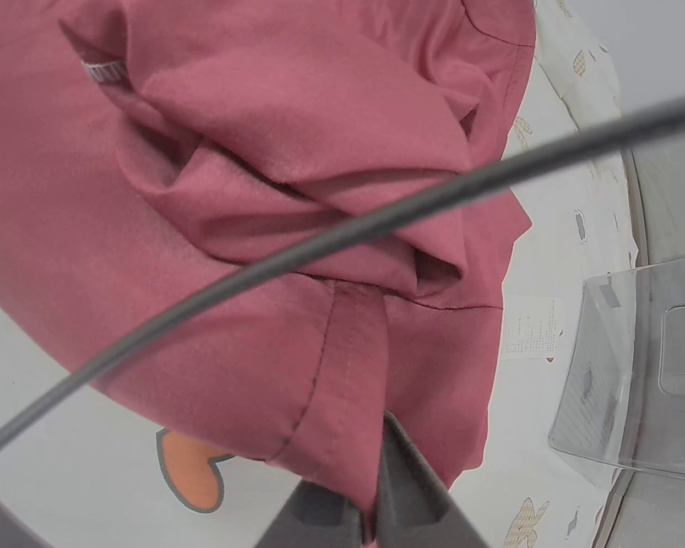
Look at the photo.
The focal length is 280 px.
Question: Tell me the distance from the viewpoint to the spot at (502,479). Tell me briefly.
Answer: Somewhere near 17 centimetres.

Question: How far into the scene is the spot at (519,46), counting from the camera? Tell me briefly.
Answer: About 17 centimetres from the camera.

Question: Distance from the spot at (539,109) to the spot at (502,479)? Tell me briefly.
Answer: They're about 41 centimetres apart.

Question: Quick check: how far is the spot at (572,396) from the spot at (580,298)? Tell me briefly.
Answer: ~11 centimetres

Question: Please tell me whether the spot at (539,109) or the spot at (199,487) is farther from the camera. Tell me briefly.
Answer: the spot at (539,109)

